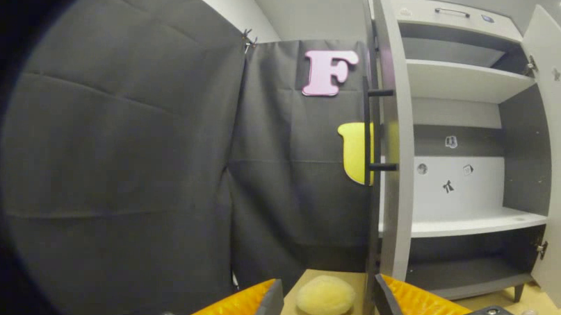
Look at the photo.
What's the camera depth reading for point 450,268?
17.5 in
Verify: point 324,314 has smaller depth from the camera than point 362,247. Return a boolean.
True
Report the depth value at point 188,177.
31.9 in
